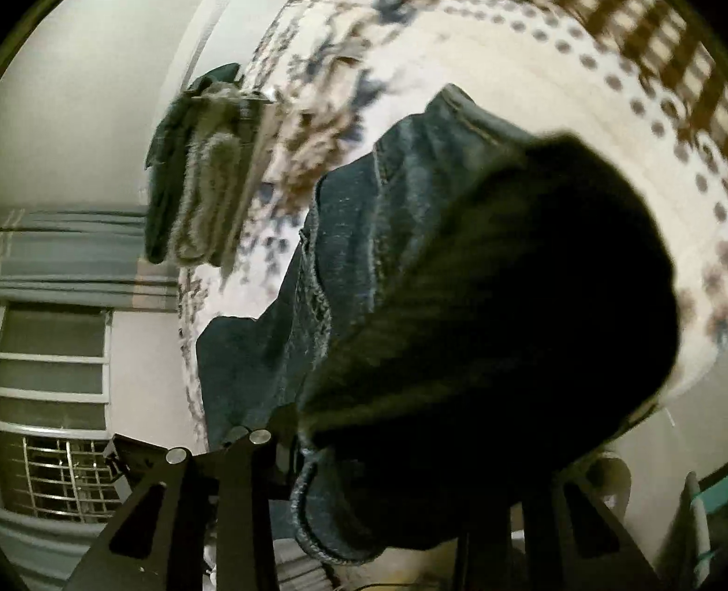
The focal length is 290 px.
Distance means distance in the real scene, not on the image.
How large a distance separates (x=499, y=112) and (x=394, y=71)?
12.5 cm

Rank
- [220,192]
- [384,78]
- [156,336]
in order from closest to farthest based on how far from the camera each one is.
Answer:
[384,78] < [220,192] < [156,336]

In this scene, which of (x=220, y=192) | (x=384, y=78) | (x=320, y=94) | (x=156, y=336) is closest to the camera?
(x=384, y=78)

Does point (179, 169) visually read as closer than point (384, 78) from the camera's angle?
No

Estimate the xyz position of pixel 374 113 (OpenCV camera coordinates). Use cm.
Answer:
(0.9, -16.1, 21.7)

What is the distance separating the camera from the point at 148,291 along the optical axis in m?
1.519

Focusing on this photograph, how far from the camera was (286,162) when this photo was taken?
339mm

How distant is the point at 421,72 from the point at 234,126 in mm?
316

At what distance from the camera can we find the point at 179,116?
276mm

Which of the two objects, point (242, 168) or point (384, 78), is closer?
point (384, 78)

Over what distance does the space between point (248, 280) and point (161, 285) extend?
1652 mm

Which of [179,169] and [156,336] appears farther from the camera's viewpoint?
[156,336]

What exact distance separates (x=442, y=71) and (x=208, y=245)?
0.448m

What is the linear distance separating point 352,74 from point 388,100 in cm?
8.5

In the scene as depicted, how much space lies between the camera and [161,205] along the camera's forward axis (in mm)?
331

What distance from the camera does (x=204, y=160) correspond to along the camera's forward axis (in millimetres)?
324

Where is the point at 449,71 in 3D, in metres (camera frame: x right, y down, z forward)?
(0.062, -0.165, 0.156)

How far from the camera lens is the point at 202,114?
0.990 feet

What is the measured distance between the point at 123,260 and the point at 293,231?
1.872 m

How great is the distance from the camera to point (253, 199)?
1.381 ft

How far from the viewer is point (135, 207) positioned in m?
1.570

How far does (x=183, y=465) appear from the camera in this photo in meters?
0.060

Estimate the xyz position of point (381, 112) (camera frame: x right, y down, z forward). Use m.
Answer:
(0.014, -0.158, 0.210)
